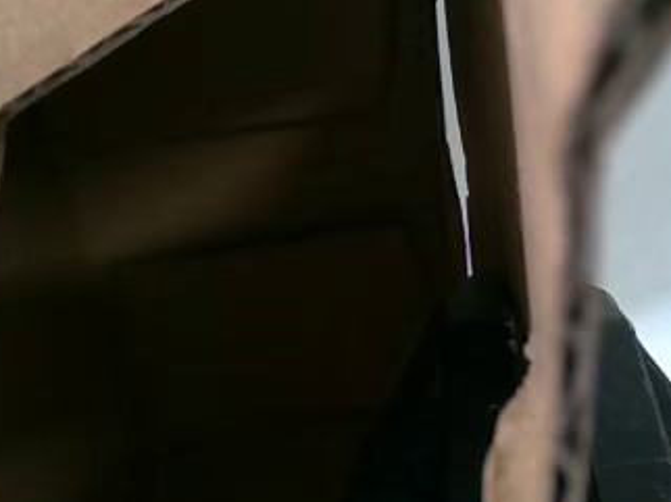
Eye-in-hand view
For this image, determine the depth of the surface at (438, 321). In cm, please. 7.9 centimetres
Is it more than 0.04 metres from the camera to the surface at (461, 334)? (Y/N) Y
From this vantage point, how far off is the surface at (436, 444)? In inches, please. 2.7 inches
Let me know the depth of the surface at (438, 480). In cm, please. 6.6 centimetres
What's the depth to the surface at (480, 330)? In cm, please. 7.8 centimetres
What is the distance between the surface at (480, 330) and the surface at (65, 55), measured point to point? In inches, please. 1.7 inches
